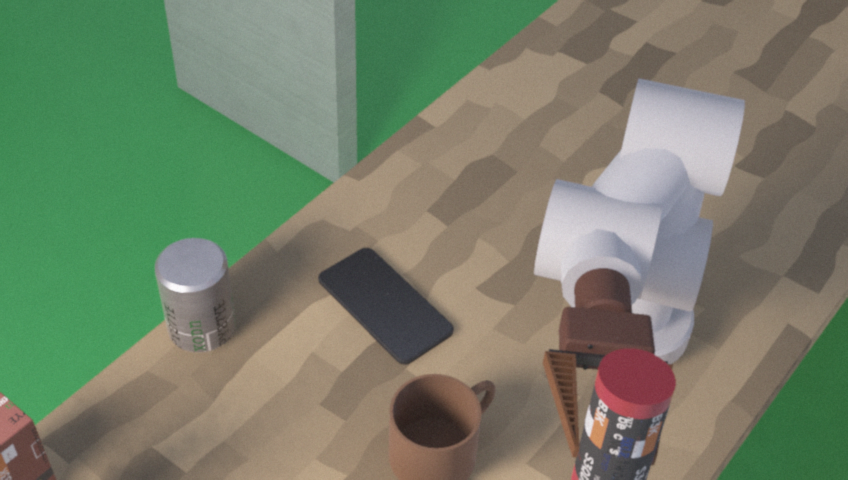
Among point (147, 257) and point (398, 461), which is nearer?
point (398, 461)

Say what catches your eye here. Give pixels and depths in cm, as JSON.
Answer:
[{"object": "mug", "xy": [436, 425], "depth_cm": 119.4}]

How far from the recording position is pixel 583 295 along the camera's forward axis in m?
1.05

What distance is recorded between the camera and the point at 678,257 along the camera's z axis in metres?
1.15

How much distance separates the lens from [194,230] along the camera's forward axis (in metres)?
2.33

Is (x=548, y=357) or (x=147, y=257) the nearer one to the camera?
(x=548, y=357)

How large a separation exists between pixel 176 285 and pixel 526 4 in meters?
1.88

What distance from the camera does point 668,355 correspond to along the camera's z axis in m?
1.24

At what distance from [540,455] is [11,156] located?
5.445 ft

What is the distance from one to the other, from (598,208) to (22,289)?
57.32 inches

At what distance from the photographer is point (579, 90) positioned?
1.56 metres

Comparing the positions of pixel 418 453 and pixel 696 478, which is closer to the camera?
pixel 418 453

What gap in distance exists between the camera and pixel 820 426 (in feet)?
6.77

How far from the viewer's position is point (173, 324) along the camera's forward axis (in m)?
1.22

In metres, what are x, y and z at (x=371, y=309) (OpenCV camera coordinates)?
(-0.058, 0.077, 1.288)

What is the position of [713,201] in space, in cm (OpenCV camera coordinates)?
(35.7, -4.7, 143.1)

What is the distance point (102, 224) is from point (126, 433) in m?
1.22

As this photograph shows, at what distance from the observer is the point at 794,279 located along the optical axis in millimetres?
1349
